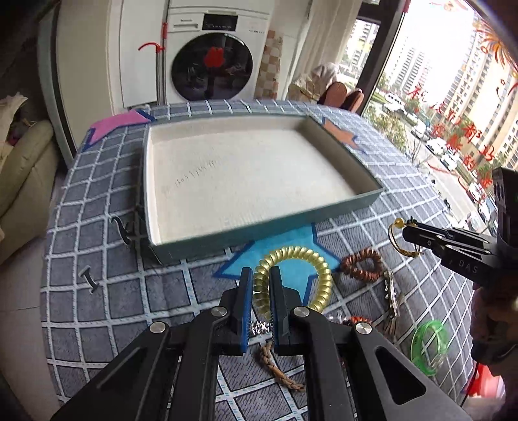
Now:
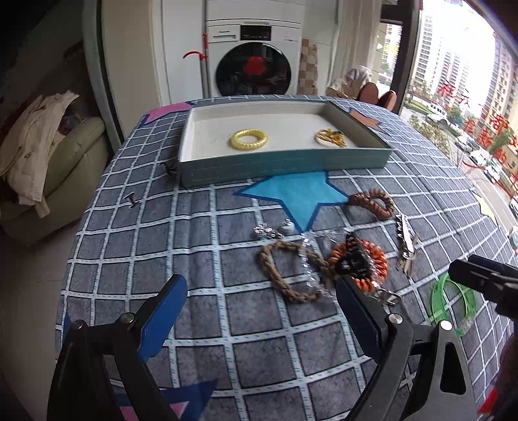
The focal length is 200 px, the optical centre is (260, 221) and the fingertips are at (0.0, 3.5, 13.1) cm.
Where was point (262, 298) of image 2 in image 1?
[270, 394]
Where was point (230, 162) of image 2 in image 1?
[210, 239]
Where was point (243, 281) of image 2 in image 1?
[249, 384]
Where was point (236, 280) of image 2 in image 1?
[241, 384]
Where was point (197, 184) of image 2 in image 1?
[168, 262]
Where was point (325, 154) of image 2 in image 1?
[315, 212]
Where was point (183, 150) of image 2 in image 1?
[149, 218]
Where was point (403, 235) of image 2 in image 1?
[390, 297]
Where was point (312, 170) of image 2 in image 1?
[298, 226]
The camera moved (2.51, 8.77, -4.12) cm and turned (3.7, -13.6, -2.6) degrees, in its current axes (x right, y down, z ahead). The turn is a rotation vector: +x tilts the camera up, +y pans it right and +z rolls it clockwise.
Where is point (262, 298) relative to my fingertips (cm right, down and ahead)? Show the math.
Same point in image 1: (270, 394)
Lens distortion: too large to triangulate
Depth by eye ≈ 14.3 cm
Right of the camera ≈ 0.1 cm
Down from the camera ≈ 5.8 cm
Offset = (right, down, depth) − fingertips = (0.1, 5.8, 14.3) − (0.0, 3.5, 13.1) = (0.1, 2.3, 1.2) cm
Between the fingers? no
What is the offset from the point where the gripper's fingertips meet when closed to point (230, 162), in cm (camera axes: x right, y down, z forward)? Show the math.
Same point in image 1: (210, 239)
Lens distortion: small
Without the rotation = (210, 239) rotated by (-3.7, 13.6, 2.6) degrees = (257, 250)
Disparity in y = 250 − 162 = 88 px
Pixels from centre = 250 − 221 = 29 px
Depth = (focal length × move down − pixels from centre × move ahead) / disparity = (200 × 8.77 − 29 × (-4.12)) / 88 = (1754 − (-119.48)) / 88 = 1873.48 / 88 = 21.3 cm
Right of the camera ≈ -3.4 cm
Down from the camera ≈ -6.6 cm
Offset = (right, down, depth) − fingertips = (-3.4, -6.6, 21.3) − (0.0, 3.5, 13.1) = (-3.4, -10.1, 8.2) cm
Between the fingers? no
